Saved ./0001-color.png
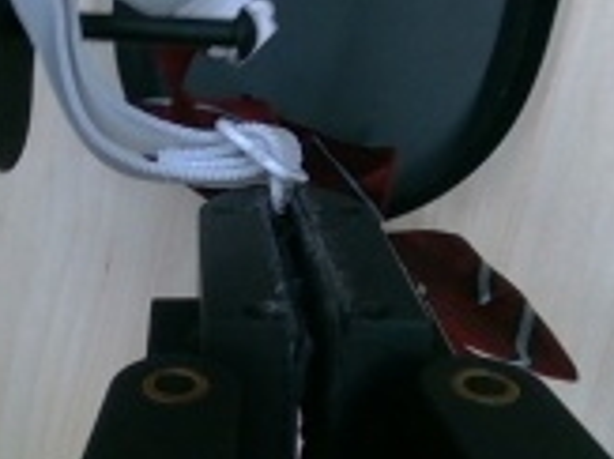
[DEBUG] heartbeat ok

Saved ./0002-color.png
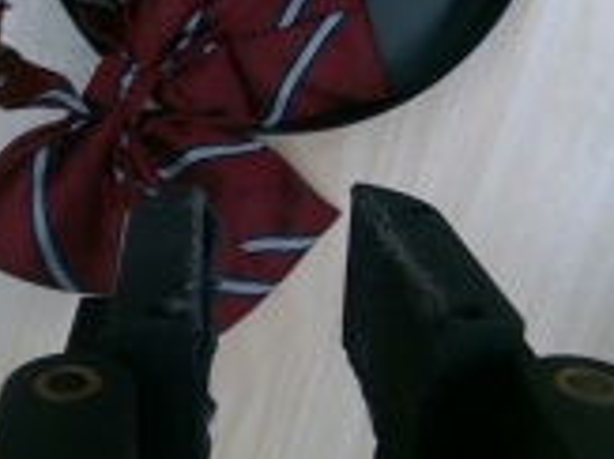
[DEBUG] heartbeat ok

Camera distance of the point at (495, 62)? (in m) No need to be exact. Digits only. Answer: 0.28
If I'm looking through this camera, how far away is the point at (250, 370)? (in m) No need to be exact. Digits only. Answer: 0.30
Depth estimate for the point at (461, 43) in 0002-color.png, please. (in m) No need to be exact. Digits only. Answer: 0.27
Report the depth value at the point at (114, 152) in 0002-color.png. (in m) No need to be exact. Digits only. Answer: 0.23
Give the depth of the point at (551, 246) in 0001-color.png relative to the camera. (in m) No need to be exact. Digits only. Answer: 0.33
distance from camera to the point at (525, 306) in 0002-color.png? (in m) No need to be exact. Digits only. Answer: 0.30
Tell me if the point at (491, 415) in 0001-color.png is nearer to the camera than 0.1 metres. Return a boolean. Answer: true
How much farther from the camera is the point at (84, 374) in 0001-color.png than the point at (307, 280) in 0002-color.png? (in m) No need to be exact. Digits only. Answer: 0.05
